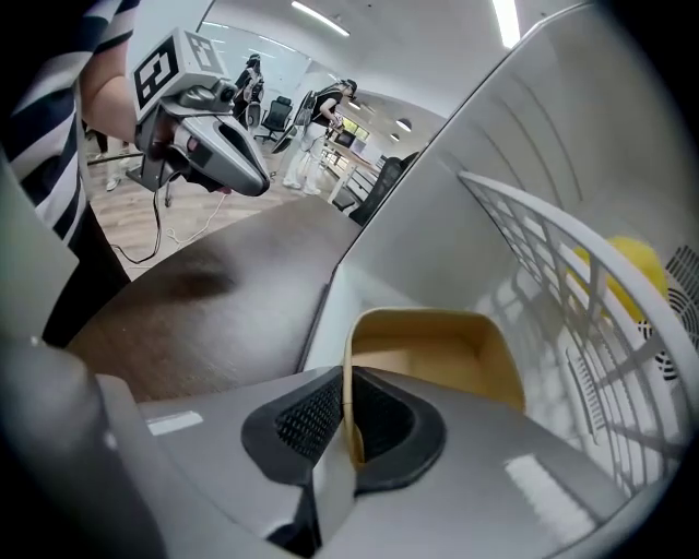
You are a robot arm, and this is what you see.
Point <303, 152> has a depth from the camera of 205 cm.
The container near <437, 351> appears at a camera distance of 14 cm.
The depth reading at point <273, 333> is 17 cm.
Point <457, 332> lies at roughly 14 cm from the camera.
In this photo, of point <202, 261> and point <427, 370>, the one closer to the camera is point <427, 370>.
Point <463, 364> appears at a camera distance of 14 cm.
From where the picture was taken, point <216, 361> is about 12 cm away.
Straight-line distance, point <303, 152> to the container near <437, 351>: 286 cm.
